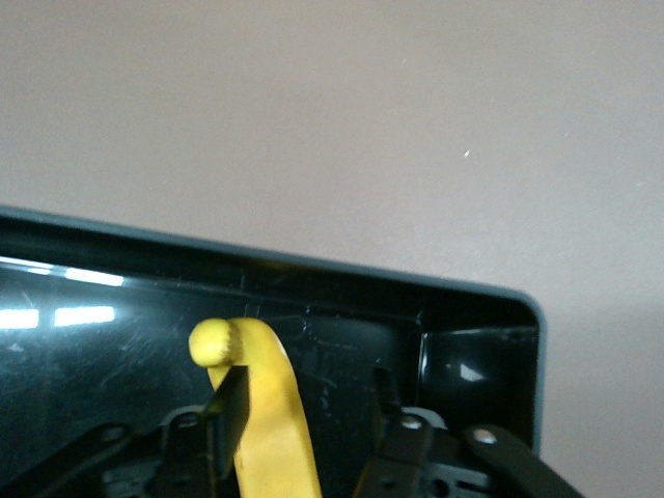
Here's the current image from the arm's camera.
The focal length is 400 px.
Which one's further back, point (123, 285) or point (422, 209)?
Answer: point (422, 209)
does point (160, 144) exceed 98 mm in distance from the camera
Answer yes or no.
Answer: yes
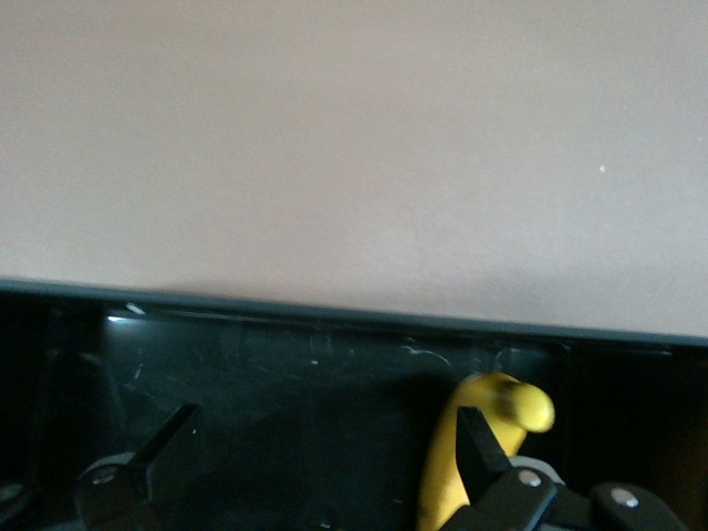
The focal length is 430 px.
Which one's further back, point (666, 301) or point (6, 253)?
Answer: point (666, 301)
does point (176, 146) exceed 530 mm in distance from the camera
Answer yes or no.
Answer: no
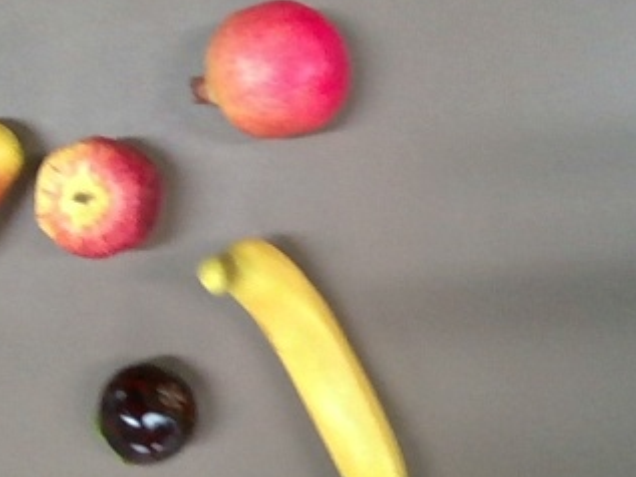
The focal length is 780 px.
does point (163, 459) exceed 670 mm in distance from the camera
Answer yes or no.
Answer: no
